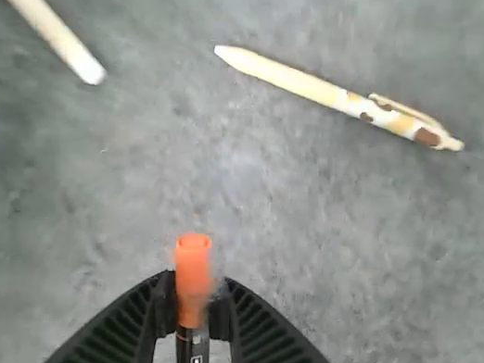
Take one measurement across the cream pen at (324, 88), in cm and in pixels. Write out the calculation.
Real span ≈ 14.8 cm
Opposite edges: (216, 45), (463, 145)
Apparent span = √((463 - 216)² + (145 - 45)²) = 266 px
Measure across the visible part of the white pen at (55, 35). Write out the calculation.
Real span ≈ 1.3 cm
Opposite edges: (48, 43), (66, 26)
Apparent span = √((66 - 48)² + (43 - 26)²) = 25 px
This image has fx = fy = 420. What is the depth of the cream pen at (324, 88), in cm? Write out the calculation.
Distance = focal length × real span / apparent span = 420 × 14.8 / 266 = 23.4 cm
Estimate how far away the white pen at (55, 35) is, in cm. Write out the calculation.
Distance = focal length × real span / apparent span = 420 × 1.3 / 25 = 21.8 cm
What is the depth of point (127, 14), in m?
0.217
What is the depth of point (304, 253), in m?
0.250
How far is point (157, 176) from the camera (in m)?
0.237
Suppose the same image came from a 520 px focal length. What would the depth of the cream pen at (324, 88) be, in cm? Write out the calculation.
Distance = focal length × real span / apparent span = 520 × 14.8 / 266 = 28.9 cm
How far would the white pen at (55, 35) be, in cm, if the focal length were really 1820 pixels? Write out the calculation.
Distance = focal length × real span / apparent span = 1820 × 1.3 / 25 = 94.6 cm
